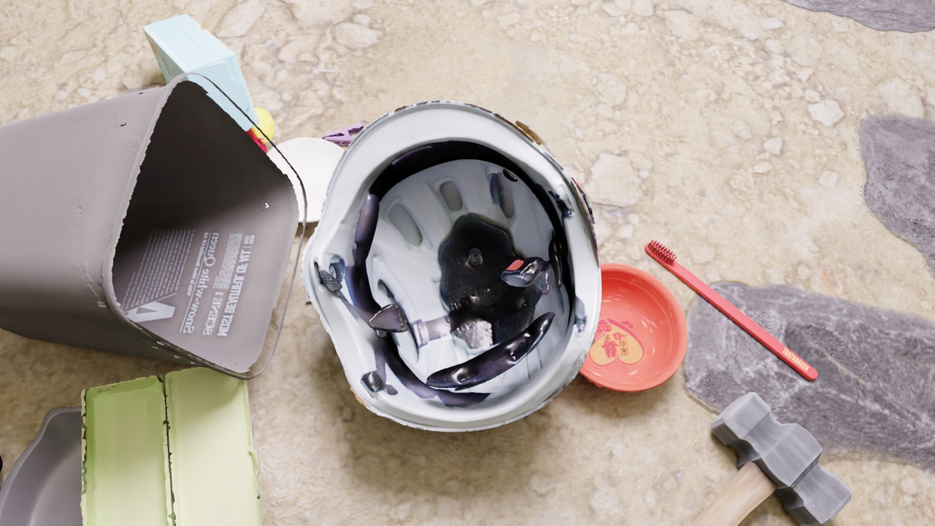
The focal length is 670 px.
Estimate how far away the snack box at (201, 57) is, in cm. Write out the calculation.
Edge pixels: (143, 29), (259, 122)
Actual span: about 15.0 cm
Span in the image = sqrt((259 - 143)^2 + (122 - 29)^2) = 149 px
Depth = focal length * actual span / span in the image = 670 * 15.0 / 149 = 67.4 cm
